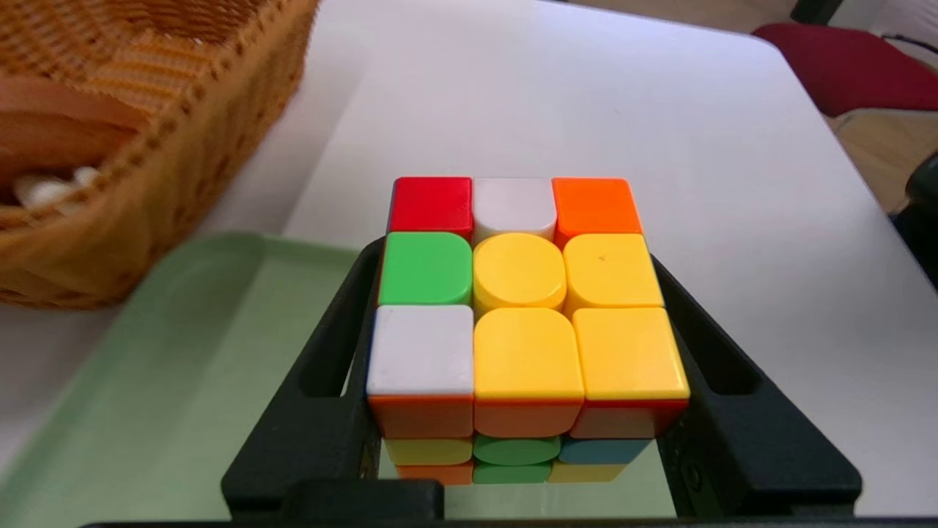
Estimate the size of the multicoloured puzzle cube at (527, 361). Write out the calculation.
Real size ≈ 7.7 cm
Edge pixels: (527, 179), (527, 482)
Apparent size = 482 − 179 = 303 px
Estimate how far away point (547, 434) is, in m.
0.097
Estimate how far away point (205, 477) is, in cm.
17.9
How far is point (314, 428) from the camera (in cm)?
7.5
